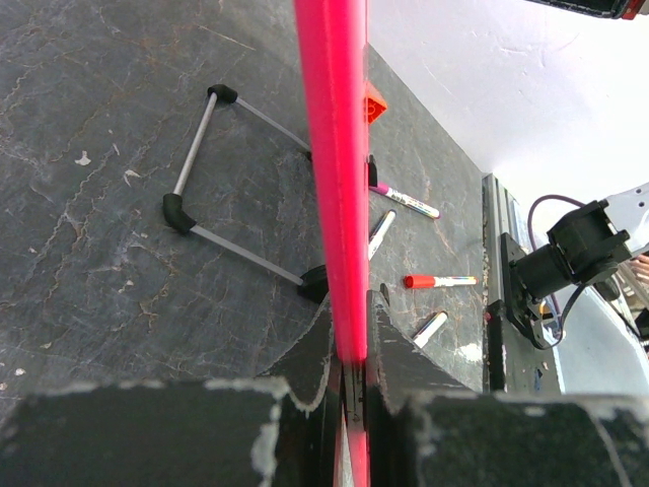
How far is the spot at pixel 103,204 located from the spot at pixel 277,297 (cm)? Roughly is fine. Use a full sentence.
The real-world distance between the spot at pixel 103,204 and the spot at pixel 277,297 is approximately 11 cm.

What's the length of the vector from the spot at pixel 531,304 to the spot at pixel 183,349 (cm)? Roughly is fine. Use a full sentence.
A string stretched from the spot at pixel 531,304 to the spot at pixel 183,349 would measure 48 cm.

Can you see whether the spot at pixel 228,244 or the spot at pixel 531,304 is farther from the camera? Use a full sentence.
In this photo, of the spot at pixel 228,244 and the spot at pixel 531,304, the more distant one is the spot at pixel 531,304.

